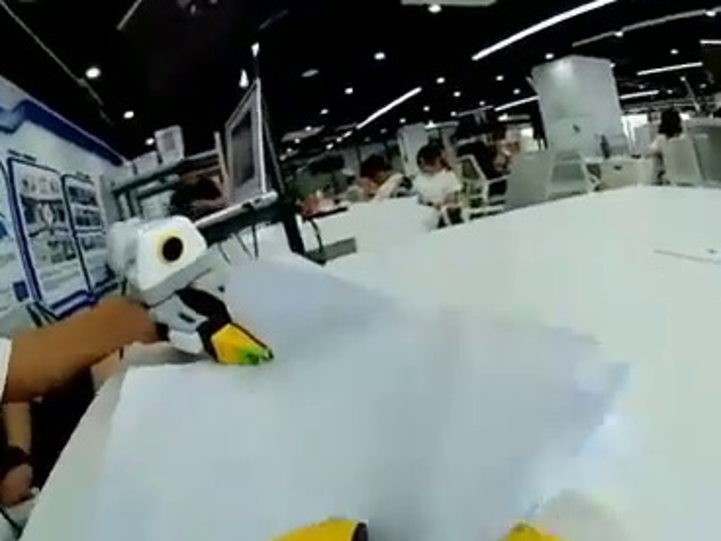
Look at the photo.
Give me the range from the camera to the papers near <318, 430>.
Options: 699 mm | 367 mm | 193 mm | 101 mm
193 mm
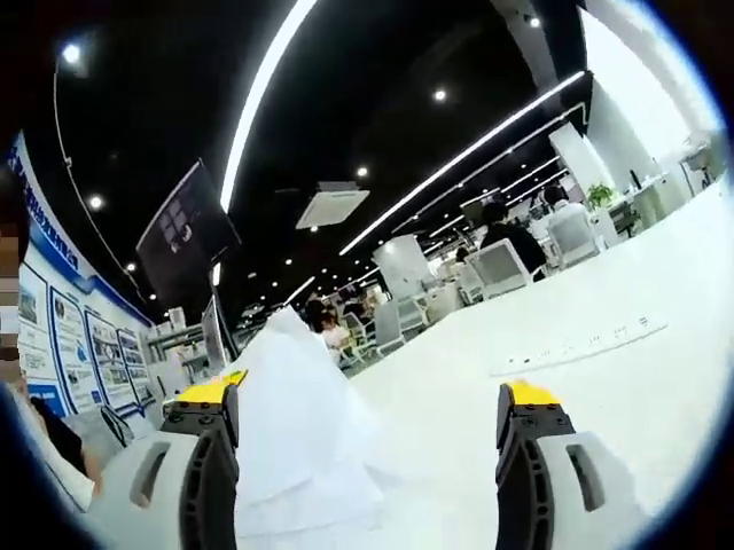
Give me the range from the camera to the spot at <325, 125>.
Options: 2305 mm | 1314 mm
2305 mm
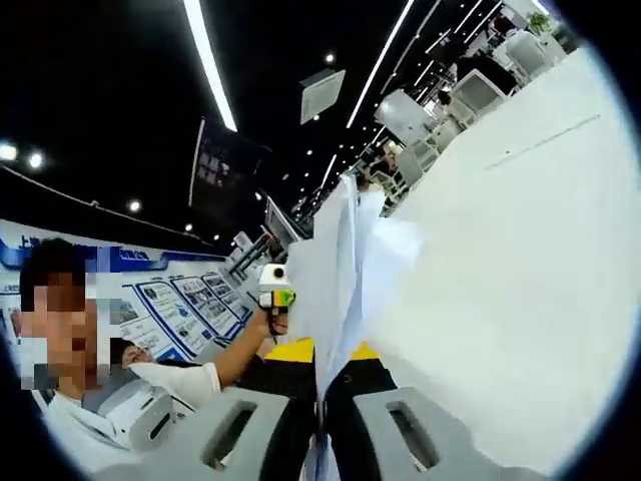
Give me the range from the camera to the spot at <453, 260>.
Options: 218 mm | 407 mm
218 mm
